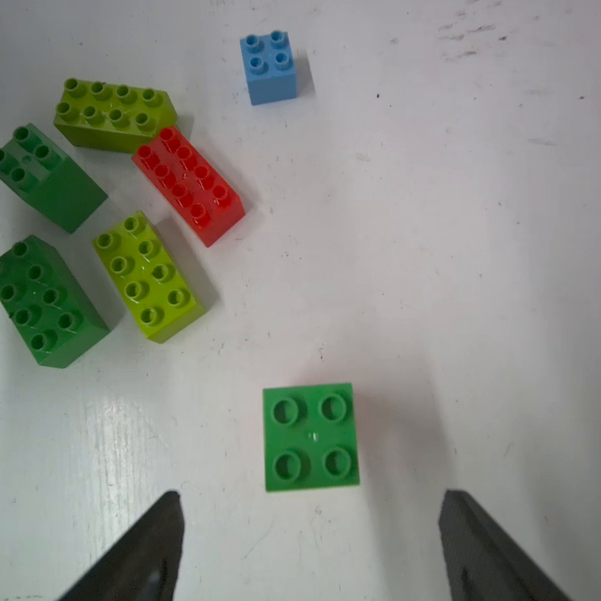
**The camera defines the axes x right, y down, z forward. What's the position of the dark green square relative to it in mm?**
(-141, -67, 188)

